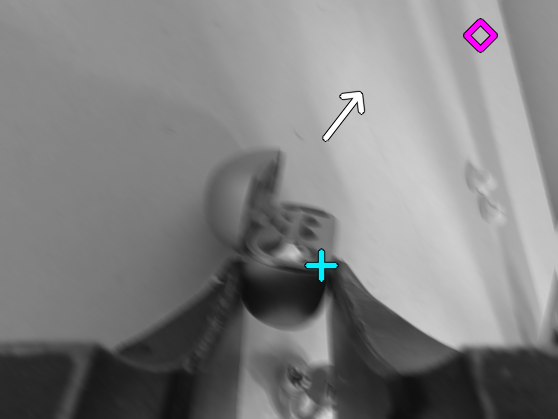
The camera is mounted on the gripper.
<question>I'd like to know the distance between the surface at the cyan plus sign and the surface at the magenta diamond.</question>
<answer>Close to 17.9 in.</answer>
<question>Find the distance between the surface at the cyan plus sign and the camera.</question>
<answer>Roughly 4.9 in from the viewpoint.</answer>
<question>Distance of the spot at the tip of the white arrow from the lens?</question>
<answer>About 9.8 in from the camera.</answer>
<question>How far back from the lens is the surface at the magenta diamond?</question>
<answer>I'd say 18.4 in.</answer>
